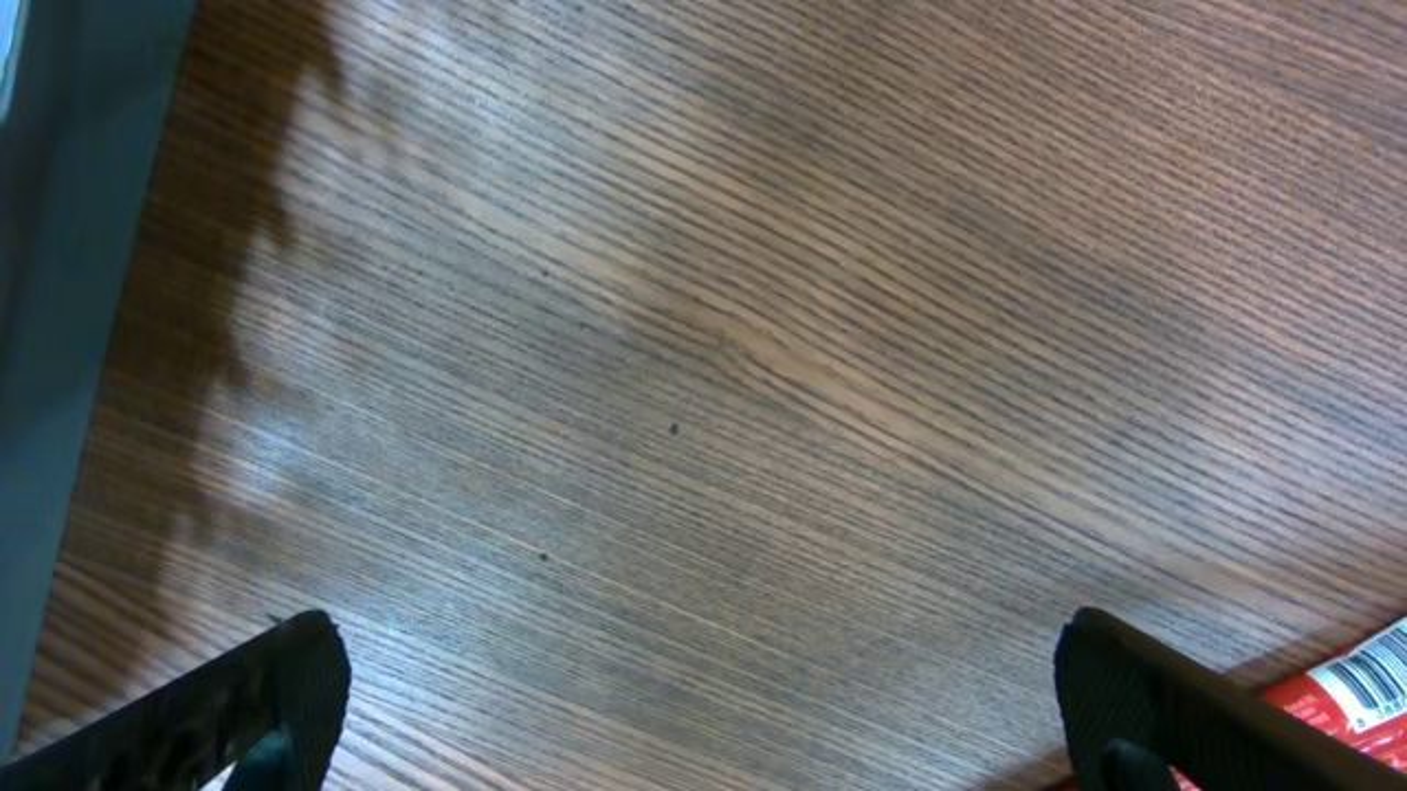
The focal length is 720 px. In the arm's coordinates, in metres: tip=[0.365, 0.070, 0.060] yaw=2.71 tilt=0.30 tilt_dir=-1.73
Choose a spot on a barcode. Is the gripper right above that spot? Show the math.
Barcode: pixel (1366, 673)
Going straight down, the gripper lands at: (728, 490)
Offset right in the picture ≈ 0.142 m
Offset up in the picture ≈ -0.037 m
Picture right, in the arm's axes = (cos(yaw), sin(yaw)) = (cos(2.71), sin(2.71)) = (-0.908, 0.418)
Picture up, in the arm's axes = (-sin(yaw), cos(yaw)) = (-0.418, -0.908)
Move = offset right · picture right + offset up · picture up = 0.142 · (-0.908, 0.418) + (-0.037) · (-0.418, -0.908) = (-0.113, 0.093) m
Target = tip + move = (0.365, 0.070) + (-0.113, 0.093) = (0.252, 0.163) m
Length of the move = √((-0.113)² + 0.093²) = 0.146 m
Lined up (within 0.02 m)? 0.146 ≥ 0.02, so no
